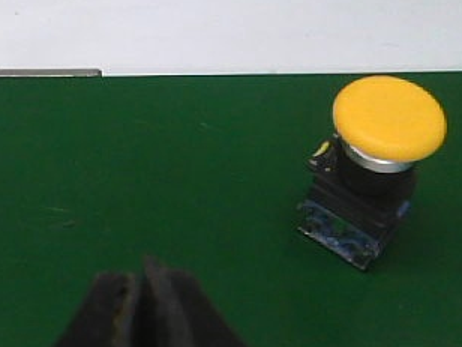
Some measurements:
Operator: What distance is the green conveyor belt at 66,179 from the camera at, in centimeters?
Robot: About 33.3 cm.
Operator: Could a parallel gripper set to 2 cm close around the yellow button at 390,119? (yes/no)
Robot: No.
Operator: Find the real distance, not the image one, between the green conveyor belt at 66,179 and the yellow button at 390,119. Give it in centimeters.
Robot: About 14.4 cm.
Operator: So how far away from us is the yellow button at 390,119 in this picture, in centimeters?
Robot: About 25.8 cm.
